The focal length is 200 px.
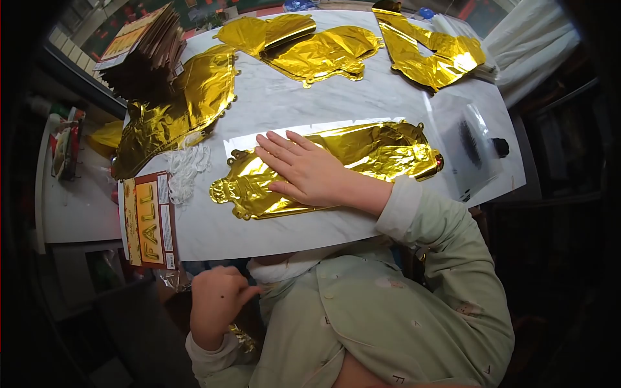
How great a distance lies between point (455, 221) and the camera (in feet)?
0.850

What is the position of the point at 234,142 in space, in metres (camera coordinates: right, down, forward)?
(-0.147, -0.082, 0.341)

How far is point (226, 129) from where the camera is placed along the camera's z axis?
0.345 m

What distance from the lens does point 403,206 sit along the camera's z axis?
27.5cm

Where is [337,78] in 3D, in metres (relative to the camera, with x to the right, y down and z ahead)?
(0.049, -0.225, 0.368)

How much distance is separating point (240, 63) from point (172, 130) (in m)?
0.214

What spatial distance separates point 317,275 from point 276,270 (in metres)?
0.117

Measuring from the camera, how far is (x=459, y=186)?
1.173 ft

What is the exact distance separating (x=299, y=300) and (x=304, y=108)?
34.8 cm

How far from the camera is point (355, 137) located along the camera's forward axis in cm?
34.5

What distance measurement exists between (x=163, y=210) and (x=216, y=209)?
12.1 centimetres

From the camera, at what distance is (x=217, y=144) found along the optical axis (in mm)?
341

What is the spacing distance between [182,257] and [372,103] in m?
0.497

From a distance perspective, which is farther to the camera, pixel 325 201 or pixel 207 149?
pixel 207 149

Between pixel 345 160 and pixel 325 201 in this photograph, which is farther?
pixel 345 160

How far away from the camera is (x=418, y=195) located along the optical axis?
10.87 inches

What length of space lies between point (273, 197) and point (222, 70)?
1.037ft

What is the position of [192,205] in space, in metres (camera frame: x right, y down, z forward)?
(-0.229, 0.034, 0.326)

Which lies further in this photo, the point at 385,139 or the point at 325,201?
the point at 385,139

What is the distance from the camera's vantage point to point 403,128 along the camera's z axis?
0.358 metres

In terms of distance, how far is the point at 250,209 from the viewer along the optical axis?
1.078 ft
